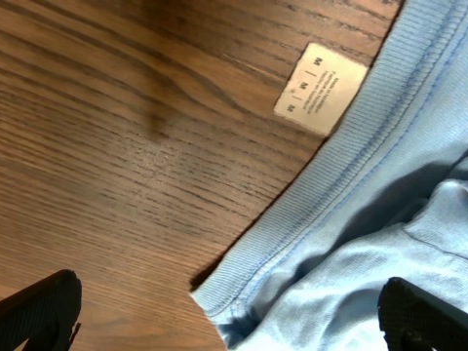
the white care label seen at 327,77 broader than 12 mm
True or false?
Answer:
true
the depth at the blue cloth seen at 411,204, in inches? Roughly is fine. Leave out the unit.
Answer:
5
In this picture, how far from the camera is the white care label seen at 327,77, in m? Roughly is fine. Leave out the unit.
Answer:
0.11
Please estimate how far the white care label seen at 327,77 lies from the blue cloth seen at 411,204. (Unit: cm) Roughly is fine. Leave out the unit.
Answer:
7
